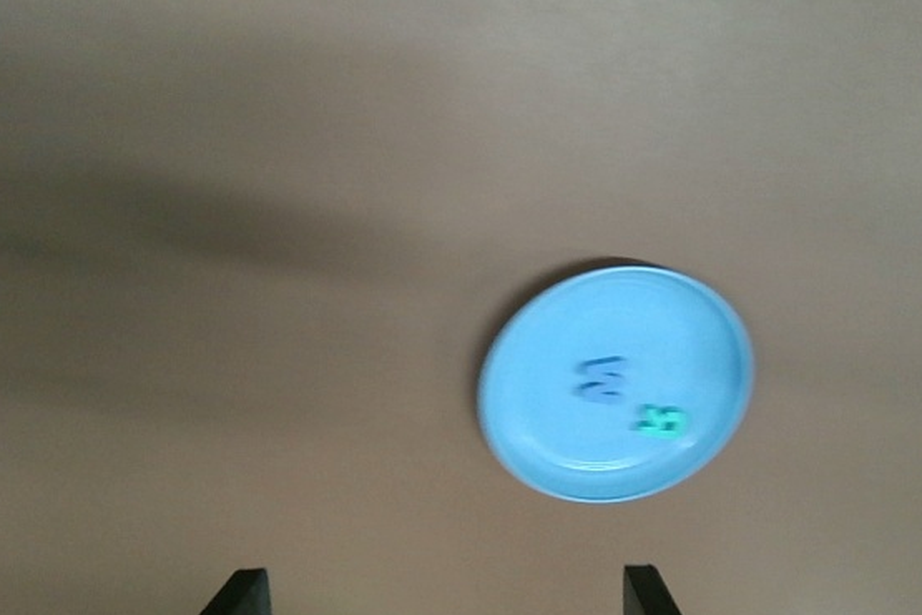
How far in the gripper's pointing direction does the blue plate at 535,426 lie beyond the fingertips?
328 mm.
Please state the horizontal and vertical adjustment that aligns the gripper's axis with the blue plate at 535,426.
Right 49 mm, down 41 mm.
